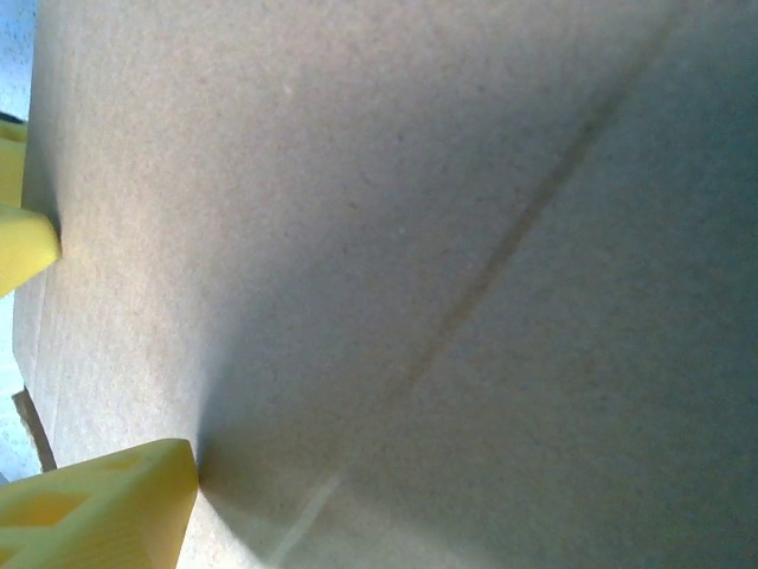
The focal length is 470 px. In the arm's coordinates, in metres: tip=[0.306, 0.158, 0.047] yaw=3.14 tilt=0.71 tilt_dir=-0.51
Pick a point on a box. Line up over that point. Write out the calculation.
Box: at (415, 178)
Where the gripper would land: (387, 461)
Error right in the picture: about 0.020 m
Error up in the picture: about 0.053 m
Picture right, in the arm's axes = (cos(yaw), sin(yaw)) = (cos(3.14), sin(3.14)) = (-1.000, 0.002)
Picture up, in the arm's axes = (-sin(yaw), cos(yaw)) = (-0.002, -1.000)
Move = error right * picture right + error up * picture up = 0.020 * (-1.000, 0.002) + 0.053 * (-0.002, -1.000) = (-0.020, -0.053) m
New position = tip + move = (0.306, 0.158) + (-0.020, -0.053) = (0.286, 0.105) m
Distance to move = sqrt((-0.020)^2 + (-0.053)^2) = 0.057 m
Lined up already (within 0.02 m)? 0.057 >= 0.02, so no
